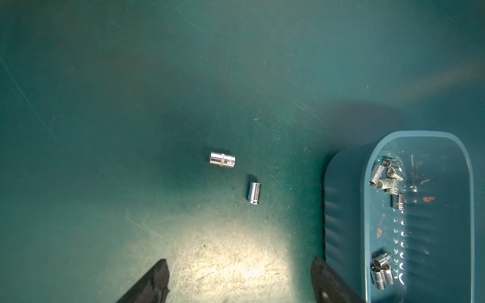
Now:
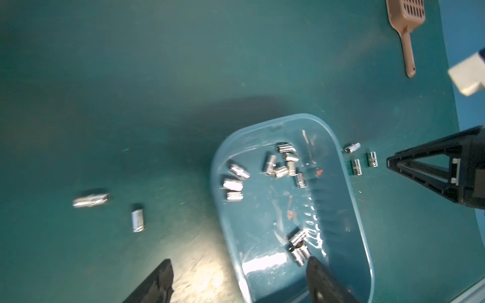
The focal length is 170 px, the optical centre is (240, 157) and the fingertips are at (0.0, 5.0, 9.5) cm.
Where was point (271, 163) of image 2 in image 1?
[378, 174]
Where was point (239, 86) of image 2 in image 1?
[364, 88]
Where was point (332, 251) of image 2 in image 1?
[411, 283]
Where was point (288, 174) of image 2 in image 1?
[389, 191]
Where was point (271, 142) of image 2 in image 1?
[388, 153]
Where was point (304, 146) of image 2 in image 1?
[409, 168]
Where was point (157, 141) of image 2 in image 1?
[283, 120]
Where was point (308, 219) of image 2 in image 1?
[394, 244]
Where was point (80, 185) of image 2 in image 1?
[212, 141]
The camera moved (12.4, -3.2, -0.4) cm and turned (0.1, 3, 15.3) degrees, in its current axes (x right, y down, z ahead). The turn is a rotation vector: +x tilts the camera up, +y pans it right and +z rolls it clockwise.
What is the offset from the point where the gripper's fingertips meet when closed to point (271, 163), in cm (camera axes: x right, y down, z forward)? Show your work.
Match in image 1: (378, 174)
Lens distortion: small
Without the rotation = (378, 174) rotated by (-0.1, -3, -15.3) degrees = (364, 139)
Disparity in x = 364 − 271 = 93 px
Pixels from centre = 364 − 240 = 124 px
Depth = (focal length × move right − pixels from centre × move ahead) ÷ disparity = (170 × 12.4 − 124 × (-0.4)) ÷ 93 = (2108 − (-49.6)) ÷ 93 = 2157.6 ÷ 93 = 23.2 cm
Right of the camera = (x − centre x) × depth ÷ focal length = (271 − 240) × 23.2 ÷ 170 = 4.2 cm
Down from the camera = (y − centre y) × depth ÷ focal length = (163 − 157) × 23.2 ÷ 170 = 0.8 cm
From the fingertips = (right, down, depth) − fingertips = (4.2, 0.8, 23.2) − (0.0, 5.0, 9.5) = (4.2, -4.2, 13.7) cm
Is that point where the fingertips would close? no
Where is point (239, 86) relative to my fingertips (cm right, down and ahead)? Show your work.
Match in image 1: (364, 88)
Lens distortion: small
Without the rotation = (364, 88) rotated by (-0.1, -3, -15.3) degrees = (329, 62)
Disparity in x = 329 − 239 = 90 px
Pixels from centre = 329 − 240 = 89 px
Depth = (focal length × move right − pixels from centre × move ahead) ÷ disparity = (170 × 12.4 − 89 × (-0.4)) ÷ 90 = (2108 − (-35.6)) ÷ 90 = 2143.6 ÷ 90 = 23.8 cm
Right of the camera ≈ -0.1 cm
Down from the camera ≈ -9.3 cm
From the fingertips = (right, down, depth) − fingertips = (-0.1, -9.3, 23.8) − (0.0, 5.0, 9.5) = (-0.1, -14.3, 14.3) cm
Is that point where the fingertips would close? no
